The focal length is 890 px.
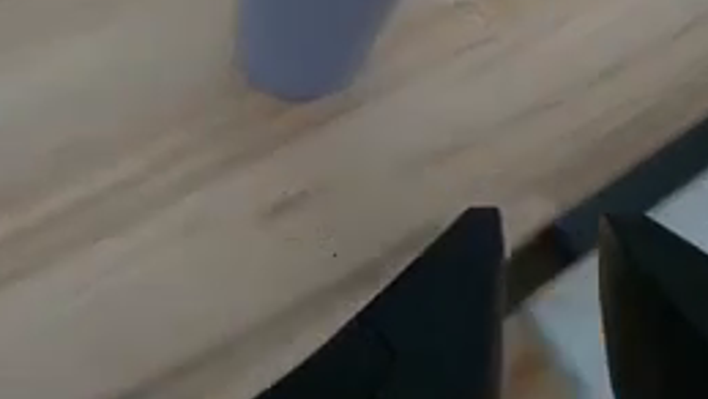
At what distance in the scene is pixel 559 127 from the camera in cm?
40.6

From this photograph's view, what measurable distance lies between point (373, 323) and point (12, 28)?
0.339 m

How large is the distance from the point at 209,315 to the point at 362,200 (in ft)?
0.250

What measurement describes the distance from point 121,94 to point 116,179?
0.037 metres

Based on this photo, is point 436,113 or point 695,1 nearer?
point 436,113

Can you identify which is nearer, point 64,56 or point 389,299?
point 389,299

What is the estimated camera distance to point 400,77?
40.0 centimetres

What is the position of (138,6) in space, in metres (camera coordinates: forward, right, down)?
(0.387, -0.091, -0.083)

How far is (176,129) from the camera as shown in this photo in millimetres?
371

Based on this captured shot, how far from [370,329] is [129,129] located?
30.9 centimetres

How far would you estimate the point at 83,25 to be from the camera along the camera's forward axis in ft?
1.243

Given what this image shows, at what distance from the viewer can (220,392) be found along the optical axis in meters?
0.338

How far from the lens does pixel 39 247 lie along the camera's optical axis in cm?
34.4

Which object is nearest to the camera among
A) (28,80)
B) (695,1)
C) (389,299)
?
(389,299)

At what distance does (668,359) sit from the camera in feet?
0.257

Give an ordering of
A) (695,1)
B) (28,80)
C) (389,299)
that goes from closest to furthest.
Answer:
(389,299) → (28,80) → (695,1)

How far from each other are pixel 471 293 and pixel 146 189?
29.4 cm

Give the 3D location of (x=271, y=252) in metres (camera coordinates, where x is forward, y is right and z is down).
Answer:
(0.360, -0.031, 0.020)

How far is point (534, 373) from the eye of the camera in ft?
1.187

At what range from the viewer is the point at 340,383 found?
0.065 m

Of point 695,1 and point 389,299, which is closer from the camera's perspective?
point 389,299

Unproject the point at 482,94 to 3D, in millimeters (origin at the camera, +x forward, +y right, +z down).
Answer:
(404, 60, -49)

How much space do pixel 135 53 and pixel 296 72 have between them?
71 millimetres
